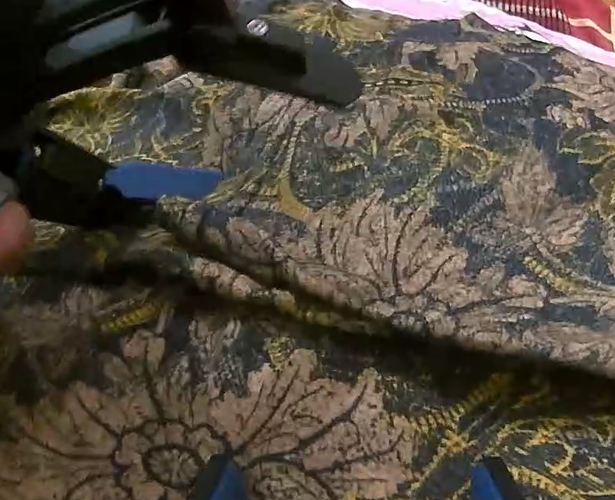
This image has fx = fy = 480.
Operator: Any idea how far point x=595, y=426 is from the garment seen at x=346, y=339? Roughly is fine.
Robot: Approximately 8 cm.
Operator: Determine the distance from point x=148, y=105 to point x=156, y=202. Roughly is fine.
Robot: They're about 11 cm apart.
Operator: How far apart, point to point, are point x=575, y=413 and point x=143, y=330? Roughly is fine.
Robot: roughly 13 cm
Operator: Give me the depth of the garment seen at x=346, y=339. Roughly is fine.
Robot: It's roughly 14 cm from the lens.
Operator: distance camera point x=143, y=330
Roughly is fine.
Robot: I'd estimate 15 cm.
